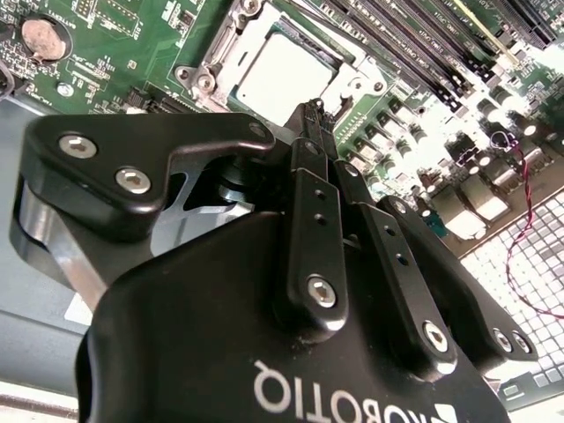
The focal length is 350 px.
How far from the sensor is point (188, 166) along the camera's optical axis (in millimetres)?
99

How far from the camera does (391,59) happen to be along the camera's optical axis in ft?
0.609

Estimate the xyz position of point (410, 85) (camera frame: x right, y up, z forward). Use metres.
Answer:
(0.073, 0.071, 0.196)

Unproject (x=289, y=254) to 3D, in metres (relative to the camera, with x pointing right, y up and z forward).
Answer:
(0.002, -0.010, 0.078)

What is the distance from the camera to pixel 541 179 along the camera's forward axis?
0.211 meters

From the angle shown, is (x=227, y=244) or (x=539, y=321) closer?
(x=227, y=244)

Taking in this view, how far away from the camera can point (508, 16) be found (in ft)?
0.554

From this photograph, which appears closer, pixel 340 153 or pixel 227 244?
pixel 227 244

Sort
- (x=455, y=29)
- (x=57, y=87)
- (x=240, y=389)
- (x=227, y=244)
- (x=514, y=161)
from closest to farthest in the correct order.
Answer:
1. (x=240, y=389)
2. (x=227, y=244)
3. (x=455, y=29)
4. (x=57, y=87)
5. (x=514, y=161)

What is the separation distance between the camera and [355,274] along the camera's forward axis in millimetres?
94

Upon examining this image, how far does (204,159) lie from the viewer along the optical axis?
10.4cm

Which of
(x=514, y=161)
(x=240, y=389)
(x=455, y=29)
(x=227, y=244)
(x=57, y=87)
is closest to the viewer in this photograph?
(x=240, y=389)

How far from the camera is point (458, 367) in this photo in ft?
0.268

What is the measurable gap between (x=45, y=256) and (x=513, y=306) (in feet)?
0.734

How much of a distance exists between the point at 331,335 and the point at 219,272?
26 millimetres

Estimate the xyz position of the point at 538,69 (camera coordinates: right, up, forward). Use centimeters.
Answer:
(14.3, 7.8, 19.1)

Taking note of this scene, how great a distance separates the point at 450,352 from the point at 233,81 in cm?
16.2

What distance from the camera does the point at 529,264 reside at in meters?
0.198

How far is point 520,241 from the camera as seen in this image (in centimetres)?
20.8

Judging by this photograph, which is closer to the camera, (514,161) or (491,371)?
(491,371)

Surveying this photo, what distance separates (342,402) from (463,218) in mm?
195

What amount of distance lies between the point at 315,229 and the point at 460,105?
14.5cm

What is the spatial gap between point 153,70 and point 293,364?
179 millimetres
